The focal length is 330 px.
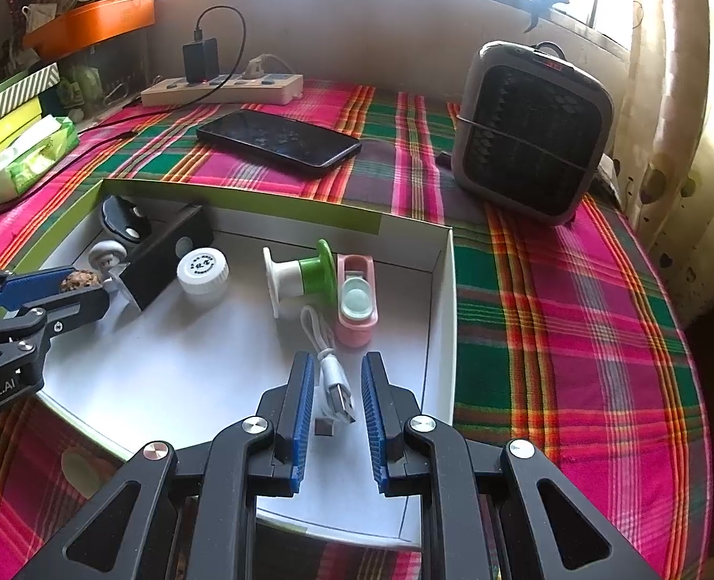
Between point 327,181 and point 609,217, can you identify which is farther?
point 609,217

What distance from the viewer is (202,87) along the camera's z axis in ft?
1.149

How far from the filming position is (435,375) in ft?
0.437

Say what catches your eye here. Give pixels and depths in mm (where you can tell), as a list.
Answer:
- pink holder (355, 306): 141 mm
- white cable (331, 375)

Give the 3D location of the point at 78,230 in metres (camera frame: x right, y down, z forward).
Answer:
(-0.191, -0.040, 0.161)

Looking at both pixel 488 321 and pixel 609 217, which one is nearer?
pixel 488 321

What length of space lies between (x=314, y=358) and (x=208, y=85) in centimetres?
41.8

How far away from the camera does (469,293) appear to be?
0.185m

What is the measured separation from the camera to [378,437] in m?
0.076

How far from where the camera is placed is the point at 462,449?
0.070 m

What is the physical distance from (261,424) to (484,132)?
9.16 inches

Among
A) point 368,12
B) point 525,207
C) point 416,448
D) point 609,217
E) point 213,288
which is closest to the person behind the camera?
point 416,448

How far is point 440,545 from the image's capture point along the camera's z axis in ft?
0.141

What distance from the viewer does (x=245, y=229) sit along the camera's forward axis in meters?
0.186

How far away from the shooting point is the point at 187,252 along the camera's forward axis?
16.6cm

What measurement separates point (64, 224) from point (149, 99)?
35.3cm

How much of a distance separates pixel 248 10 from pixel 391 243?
1.725ft

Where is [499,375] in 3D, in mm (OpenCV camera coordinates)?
(73, 44, 152)
